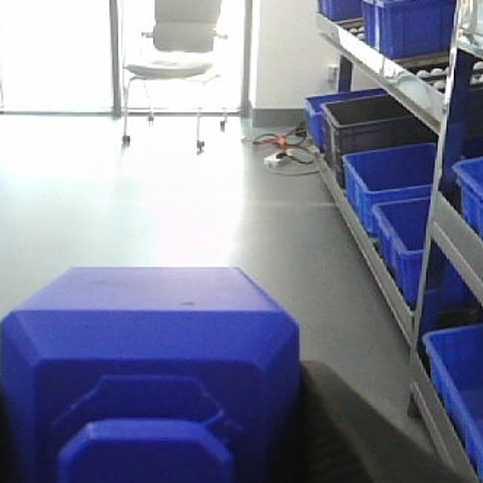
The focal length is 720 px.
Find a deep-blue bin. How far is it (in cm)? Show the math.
Pixel: (151, 378)
Endpoints: (6, 437), (289, 437)
Span in the image = 289 - 6 = 283 px
Physical span ~ 4.1 cm
Depth = focal length * physical span / span in the image = 720 * 4.1 / 283 = 10.4 cm
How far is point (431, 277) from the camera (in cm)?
167.2
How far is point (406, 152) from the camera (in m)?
2.532
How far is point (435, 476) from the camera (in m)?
0.084
